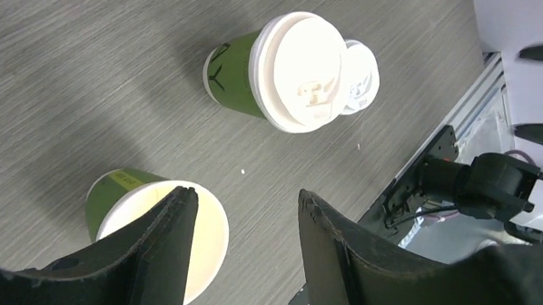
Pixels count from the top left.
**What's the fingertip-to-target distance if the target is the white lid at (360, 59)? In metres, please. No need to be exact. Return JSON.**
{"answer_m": 0.32}

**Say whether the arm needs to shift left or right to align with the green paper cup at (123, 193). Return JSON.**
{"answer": "left"}

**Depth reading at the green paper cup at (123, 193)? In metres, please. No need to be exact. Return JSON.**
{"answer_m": 0.22}

